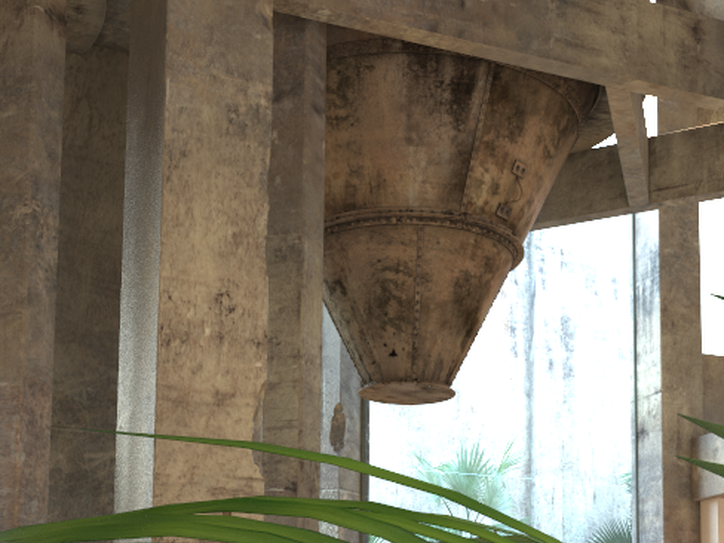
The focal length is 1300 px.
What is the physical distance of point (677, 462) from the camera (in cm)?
1449

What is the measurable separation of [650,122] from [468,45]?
21.8 ft

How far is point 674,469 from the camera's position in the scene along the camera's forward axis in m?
14.4

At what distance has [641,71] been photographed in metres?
10.2

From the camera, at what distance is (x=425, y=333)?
423 inches

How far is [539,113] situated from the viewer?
35.7 ft

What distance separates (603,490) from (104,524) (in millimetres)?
58002

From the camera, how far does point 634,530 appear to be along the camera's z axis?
49397mm

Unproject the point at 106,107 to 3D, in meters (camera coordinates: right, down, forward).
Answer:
(-2.10, -1.31, 11.38)

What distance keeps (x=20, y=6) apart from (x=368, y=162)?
2.82 meters

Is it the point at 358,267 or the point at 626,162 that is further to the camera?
the point at 626,162

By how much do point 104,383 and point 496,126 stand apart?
147 inches

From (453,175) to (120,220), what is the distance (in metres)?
2.77

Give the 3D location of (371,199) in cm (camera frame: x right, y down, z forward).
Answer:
(8, -55, 1063)

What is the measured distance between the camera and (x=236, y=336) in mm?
7446

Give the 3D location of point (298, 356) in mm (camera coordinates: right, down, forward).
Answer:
(-436, 586, 9096)

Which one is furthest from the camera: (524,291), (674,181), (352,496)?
(524,291)

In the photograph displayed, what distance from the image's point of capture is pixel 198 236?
7.53m

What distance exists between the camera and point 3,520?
810 cm

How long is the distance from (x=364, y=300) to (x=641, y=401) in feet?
17.9

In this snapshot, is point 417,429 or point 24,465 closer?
point 24,465

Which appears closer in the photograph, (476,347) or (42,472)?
(42,472)

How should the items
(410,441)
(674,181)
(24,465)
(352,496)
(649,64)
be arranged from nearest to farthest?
(24,465)
(649,64)
(674,181)
(352,496)
(410,441)
